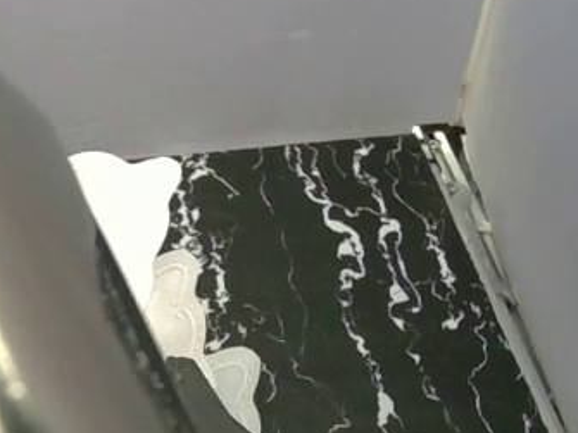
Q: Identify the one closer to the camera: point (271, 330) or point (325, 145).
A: Point (271, 330)
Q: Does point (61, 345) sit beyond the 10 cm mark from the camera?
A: Nope
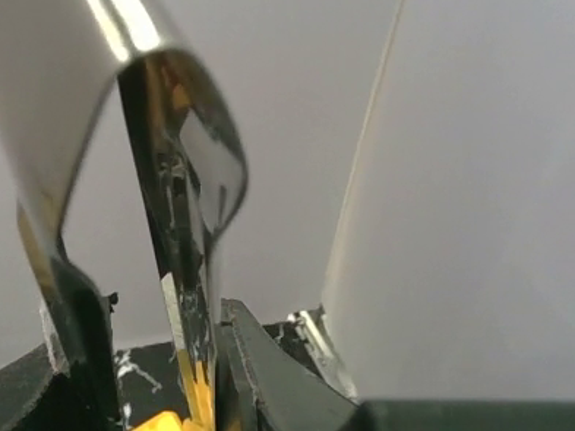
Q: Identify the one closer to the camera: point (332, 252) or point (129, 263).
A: Point (129, 263)
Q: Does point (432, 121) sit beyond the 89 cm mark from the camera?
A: Nope
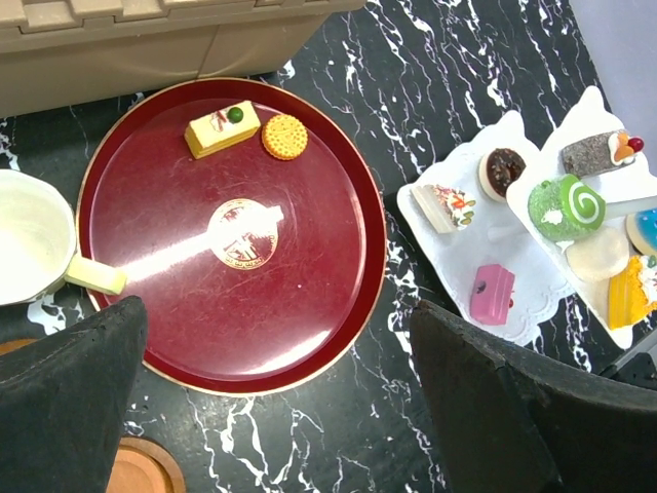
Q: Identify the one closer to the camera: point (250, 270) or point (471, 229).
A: Point (250, 270)
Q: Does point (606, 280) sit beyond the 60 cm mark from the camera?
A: Nope
